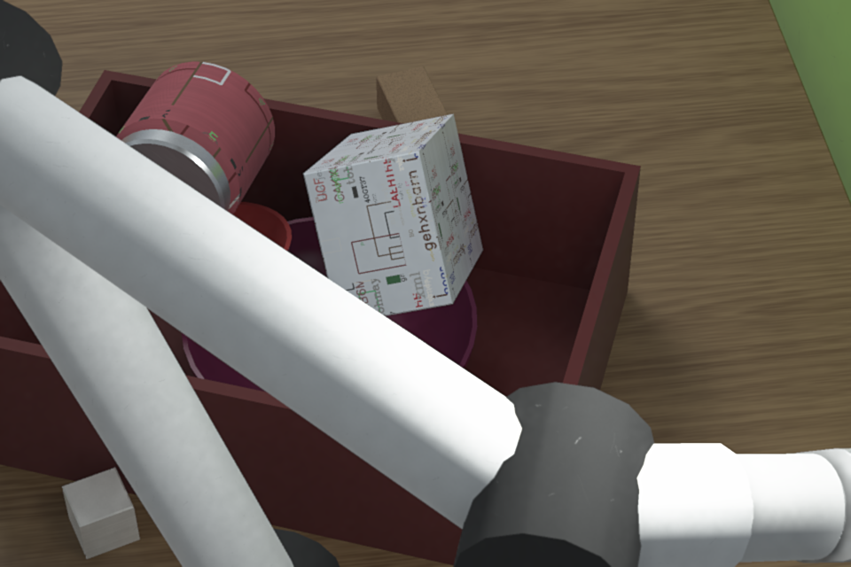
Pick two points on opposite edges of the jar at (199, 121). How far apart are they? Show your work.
Physical size ~ 8.7 cm
Edges: (150, 88), (262, 163)
Size in pixels = sqrt((262 - 150)**2 + (163 - 88)**2) = 135 px
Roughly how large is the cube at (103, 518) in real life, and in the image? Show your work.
Physical size ~ 4.7 cm
Edges: (88, 477), (114, 548)
Size in pixels = sqrt((114 - 88)**2 + (548 - 477)**2) = 76 px
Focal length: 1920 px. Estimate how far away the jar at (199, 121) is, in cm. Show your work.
Depth = focal length * physical size / size in pixels = 1920 * 8.7 / 135 = 123.7 cm
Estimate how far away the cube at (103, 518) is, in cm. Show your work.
Depth = focal length * physical size / size in pixels = 1920 * 4.7 / 76 = 118.7 cm
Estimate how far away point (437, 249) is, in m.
1.14
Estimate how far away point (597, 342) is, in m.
1.21
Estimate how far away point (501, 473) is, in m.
0.69
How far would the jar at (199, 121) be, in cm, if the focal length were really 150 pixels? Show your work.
Depth = focal length * physical size / size in pixels = 150 * 8.7 / 135 = 9.7 cm
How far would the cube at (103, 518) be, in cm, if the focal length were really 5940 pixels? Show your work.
Depth = focal length * physical size / size in pixels = 5940 * 4.7 / 76 = 367.3 cm
